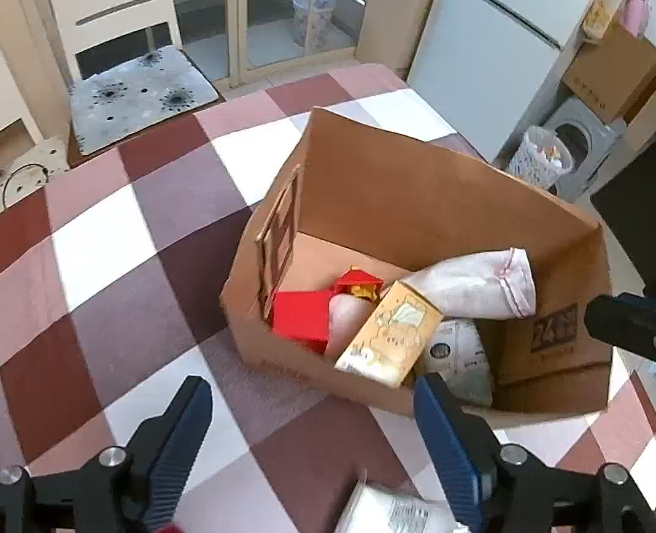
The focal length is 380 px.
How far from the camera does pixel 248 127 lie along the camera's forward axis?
0.433 m

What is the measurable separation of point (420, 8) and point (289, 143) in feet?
4.617

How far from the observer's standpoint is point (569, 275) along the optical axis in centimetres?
25.6

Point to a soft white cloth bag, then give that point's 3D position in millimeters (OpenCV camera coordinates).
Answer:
[477, 286], at (119, 15, 285)

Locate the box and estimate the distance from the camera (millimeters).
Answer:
(422,214), 289 millimeters

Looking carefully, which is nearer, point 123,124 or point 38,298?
point 38,298

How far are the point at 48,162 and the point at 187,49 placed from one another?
0.880 m

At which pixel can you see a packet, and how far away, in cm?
(393, 532), 23.4 cm

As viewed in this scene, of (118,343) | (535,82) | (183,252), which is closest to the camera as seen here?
(118,343)

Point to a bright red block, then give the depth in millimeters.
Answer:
[302, 316], 286 millimeters

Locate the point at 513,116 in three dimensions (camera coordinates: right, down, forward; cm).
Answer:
(73.5, -59.7, 127.7)

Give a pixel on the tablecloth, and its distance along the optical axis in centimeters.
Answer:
(91, 302), 31.2 centimeters

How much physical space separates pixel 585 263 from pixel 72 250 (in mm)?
473

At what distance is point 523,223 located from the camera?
0.258 m

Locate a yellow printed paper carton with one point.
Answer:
(387, 340)

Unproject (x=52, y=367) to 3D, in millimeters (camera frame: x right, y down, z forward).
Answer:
(-258, 93, 276)

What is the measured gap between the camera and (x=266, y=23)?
4.772ft

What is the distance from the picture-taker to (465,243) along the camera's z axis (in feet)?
0.983

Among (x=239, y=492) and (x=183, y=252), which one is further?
(x=183, y=252)

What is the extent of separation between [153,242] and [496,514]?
14.39 inches

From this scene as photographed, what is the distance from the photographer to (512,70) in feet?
3.804

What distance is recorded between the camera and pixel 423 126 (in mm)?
484

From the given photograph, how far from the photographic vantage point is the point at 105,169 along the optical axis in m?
0.382
